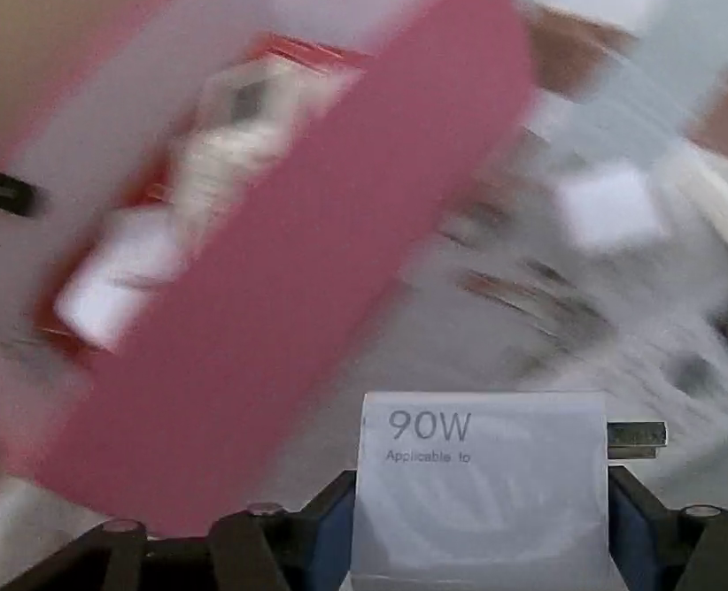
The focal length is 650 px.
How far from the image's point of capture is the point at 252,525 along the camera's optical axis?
0.093 meters

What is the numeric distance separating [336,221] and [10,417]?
147 millimetres

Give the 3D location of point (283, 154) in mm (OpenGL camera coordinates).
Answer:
(-27, 45, -211)

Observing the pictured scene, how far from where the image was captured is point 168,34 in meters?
0.378

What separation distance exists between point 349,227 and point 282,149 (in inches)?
1.99

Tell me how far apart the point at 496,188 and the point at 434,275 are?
0.053 metres

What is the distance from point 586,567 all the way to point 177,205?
0.917ft

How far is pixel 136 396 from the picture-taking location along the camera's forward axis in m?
0.201

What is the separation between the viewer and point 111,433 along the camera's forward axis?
198mm

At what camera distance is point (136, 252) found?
1.080 feet

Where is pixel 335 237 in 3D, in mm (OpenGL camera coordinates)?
(-11, 21, -247)

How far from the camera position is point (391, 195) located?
0.865ft

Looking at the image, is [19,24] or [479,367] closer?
[479,367]

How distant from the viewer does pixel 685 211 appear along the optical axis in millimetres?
261

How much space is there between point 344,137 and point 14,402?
0.176 meters

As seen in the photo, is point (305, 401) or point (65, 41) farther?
point (65, 41)

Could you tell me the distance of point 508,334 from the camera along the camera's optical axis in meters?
0.263

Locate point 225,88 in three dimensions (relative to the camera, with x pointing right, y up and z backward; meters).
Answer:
(-0.081, 0.116, -0.357)

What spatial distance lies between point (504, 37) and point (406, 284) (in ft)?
0.393

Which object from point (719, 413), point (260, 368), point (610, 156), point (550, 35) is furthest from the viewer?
point (550, 35)

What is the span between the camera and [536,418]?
0.125 m

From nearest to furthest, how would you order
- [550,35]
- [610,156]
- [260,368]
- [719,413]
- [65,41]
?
[719,413] → [260,368] → [610,156] → [550,35] → [65,41]
